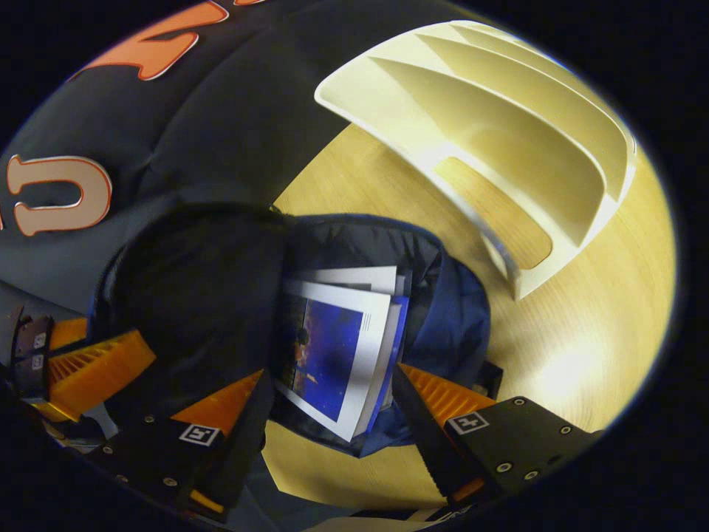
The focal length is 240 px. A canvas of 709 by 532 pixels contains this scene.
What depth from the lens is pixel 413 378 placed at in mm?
121

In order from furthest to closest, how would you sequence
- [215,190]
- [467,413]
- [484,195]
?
1. [215,190]
2. [484,195]
3. [467,413]

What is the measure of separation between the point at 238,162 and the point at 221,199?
11.0 centimetres

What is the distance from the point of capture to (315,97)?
15.9 cm

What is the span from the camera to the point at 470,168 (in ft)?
0.779

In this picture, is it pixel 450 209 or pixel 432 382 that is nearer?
pixel 432 382

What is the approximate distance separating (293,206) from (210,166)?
7.83 inches

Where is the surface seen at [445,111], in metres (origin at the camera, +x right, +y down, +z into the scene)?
(0.114, -0.201, 0.206)

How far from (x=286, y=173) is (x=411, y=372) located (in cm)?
48.9

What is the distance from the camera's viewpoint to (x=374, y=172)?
350 millimetres

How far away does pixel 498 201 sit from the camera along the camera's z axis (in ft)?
0.714

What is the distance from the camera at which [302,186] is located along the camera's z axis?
0.467m

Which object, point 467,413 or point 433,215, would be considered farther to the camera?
point 433,215

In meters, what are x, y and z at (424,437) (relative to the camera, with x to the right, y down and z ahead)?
(0.034, 0.083, 0.075)

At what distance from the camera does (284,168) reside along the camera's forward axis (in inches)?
17.83

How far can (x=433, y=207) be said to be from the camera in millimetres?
278

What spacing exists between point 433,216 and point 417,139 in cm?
10.7

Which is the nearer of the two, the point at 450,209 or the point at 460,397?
the point at 460,397

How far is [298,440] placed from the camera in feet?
1.024

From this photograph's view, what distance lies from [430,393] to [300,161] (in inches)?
19.83

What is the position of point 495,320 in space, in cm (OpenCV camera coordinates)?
(16.1, 6.6, 22.6)

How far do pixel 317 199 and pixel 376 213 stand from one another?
0.146 meters

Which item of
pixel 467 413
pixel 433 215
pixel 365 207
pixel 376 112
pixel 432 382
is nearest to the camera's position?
pixel 467 413
